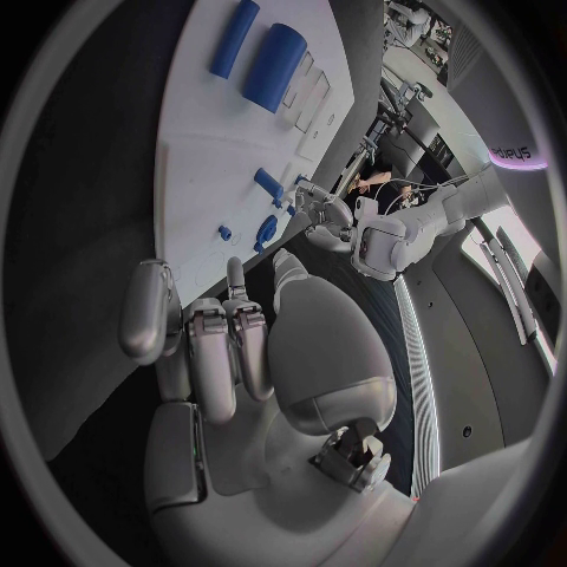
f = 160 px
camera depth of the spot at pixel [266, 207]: 28.5 centimeters
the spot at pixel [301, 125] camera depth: 17.4 centimeters
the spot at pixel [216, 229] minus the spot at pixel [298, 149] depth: -6.1 centimeters
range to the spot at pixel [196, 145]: 9.7 centimeters
